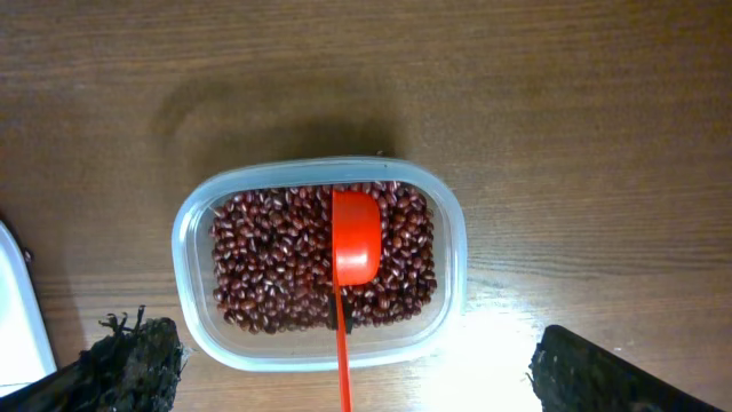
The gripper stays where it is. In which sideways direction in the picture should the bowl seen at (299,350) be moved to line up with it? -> right
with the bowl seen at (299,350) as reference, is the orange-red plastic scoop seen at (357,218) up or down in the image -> up
